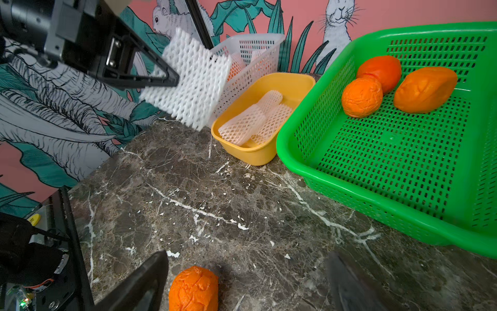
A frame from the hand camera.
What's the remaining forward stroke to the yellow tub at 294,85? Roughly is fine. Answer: around 42 cm
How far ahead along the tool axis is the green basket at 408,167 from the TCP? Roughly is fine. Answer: around 18 cm
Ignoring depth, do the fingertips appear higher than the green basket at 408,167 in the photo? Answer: no
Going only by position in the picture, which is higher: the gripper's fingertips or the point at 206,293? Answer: the gripper's fingertips
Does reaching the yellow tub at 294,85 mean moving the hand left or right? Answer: right
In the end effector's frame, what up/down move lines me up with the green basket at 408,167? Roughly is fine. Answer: 4 cm down
